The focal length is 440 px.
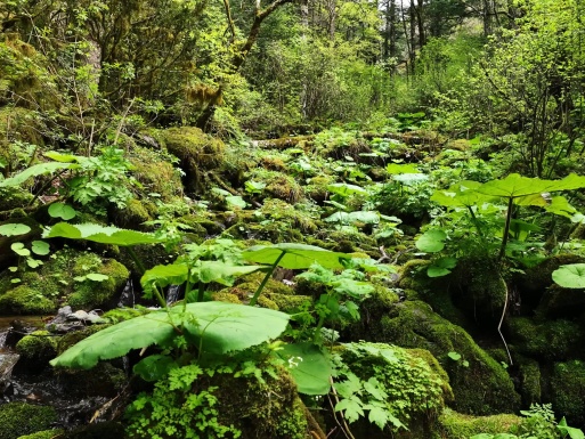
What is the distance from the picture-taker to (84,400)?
3.30 meters

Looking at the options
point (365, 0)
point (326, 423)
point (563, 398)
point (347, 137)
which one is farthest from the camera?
point (365, 0)

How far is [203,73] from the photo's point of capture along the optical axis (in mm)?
9429

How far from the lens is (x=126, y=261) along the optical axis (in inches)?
229

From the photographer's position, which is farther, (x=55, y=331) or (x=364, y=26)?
(x=364, y=26)

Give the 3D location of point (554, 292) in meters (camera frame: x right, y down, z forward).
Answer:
(2.67, 0.74, 4.30)

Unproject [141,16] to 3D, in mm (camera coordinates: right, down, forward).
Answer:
(-2682, -3643, 8162)

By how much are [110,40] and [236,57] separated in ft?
13.3

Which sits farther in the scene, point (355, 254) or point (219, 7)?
point (219, 7)

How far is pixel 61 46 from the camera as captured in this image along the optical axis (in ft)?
24.8

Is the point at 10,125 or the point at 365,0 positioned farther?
the point at 365,0

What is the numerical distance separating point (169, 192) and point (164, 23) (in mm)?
3329

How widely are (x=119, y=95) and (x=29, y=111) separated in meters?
1.53

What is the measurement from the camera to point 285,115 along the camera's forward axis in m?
14.9

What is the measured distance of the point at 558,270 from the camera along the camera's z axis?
12.8ft

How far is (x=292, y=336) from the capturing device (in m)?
2.86

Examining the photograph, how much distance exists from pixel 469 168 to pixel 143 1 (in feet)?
21.5

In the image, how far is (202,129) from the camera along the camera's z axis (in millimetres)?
10418

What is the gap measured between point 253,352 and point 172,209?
477 centimetres

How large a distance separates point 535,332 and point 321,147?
831 centimetres

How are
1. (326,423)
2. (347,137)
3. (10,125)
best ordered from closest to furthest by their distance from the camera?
(326,423) < (10,125) < (347,137)

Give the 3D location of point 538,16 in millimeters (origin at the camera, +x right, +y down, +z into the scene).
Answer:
(3884, -3201, 6688)

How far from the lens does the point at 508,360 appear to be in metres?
4.03
